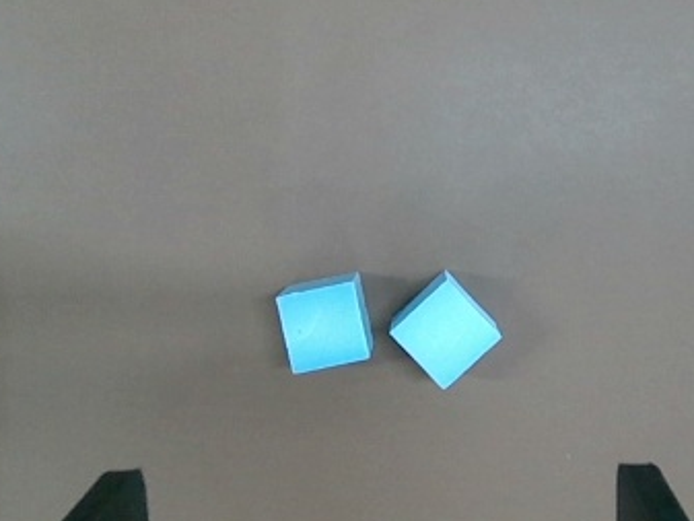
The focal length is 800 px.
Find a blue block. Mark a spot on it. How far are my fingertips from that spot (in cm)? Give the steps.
Where the fingertips would meet: at (383, 480), depth ≈ 16.4 cm
Blue block: at (445, 330), depth ≈ 60.3 cm
Forward = object depth - fingertip depth = 60.3 - 16.4 = 43.9 cm
Right of the fingertips ≈ 1.9 cm
Down from the fingertips ≈ 4.6 cm
Total distance = √(forward² + right² + down²) = √(43.9² + 1.9² + 4.6²) = 44.2 cm
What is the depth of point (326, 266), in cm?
65.1
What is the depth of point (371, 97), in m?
0.647
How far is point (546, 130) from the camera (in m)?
0.647
